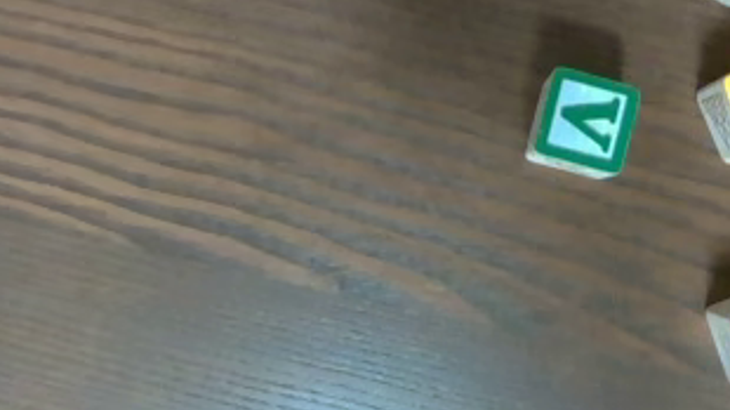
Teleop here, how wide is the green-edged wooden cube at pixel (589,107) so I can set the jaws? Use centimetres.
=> 3.2 centimetres
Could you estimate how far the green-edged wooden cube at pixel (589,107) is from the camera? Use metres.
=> 0.257 metres
